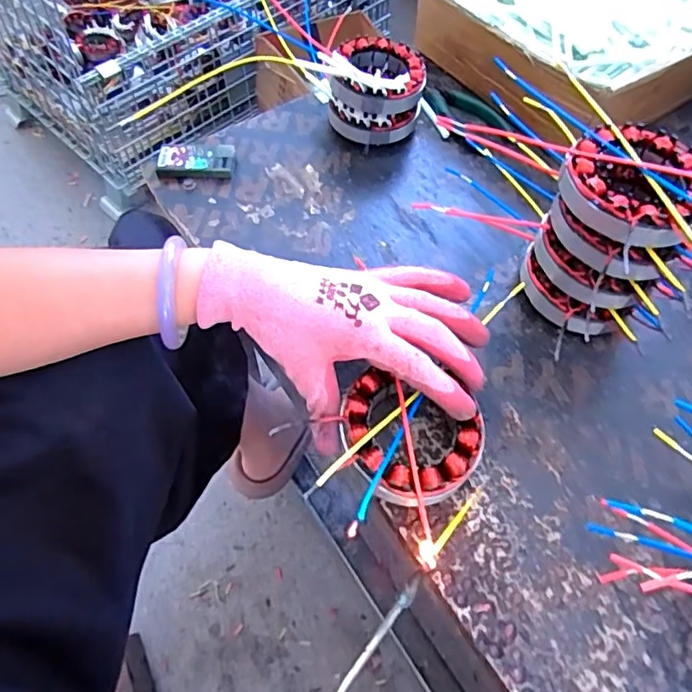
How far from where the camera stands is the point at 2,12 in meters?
1.02

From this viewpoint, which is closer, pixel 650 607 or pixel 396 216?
pixel 650 607

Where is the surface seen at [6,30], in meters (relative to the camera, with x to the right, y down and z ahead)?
(-0.718, -0.669, 1.075)

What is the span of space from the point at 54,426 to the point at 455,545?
0.25 meters

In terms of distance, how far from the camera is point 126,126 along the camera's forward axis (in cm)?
98.5

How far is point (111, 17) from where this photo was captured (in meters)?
1.12

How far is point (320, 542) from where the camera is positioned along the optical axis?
90.4 cm

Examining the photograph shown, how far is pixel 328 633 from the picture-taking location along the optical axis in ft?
2.81

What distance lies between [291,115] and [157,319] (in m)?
0.29

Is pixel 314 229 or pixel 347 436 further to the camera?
pixel 314 229

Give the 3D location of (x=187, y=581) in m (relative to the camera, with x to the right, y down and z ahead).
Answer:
(-0.224, 0.315, 0.878)

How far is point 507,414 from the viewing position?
0.40 m

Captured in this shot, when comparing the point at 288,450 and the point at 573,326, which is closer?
the point at 573,326

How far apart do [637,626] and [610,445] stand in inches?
3.88

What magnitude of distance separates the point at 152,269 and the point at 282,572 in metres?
0.66

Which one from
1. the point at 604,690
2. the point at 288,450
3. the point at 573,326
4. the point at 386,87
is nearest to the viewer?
the point at 604,690

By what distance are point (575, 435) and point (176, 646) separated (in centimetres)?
67.3

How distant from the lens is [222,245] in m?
0.34

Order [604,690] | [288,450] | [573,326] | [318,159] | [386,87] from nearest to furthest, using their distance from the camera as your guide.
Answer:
[604,690] → [573,326] → [386,87] → [318,159] → [288,450]

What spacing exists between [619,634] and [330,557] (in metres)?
0.59

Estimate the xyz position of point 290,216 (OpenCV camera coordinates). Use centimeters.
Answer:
(-4.8, -11.6, 47.2)

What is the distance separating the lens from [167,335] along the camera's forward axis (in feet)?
1.17

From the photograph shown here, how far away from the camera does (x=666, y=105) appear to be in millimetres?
520
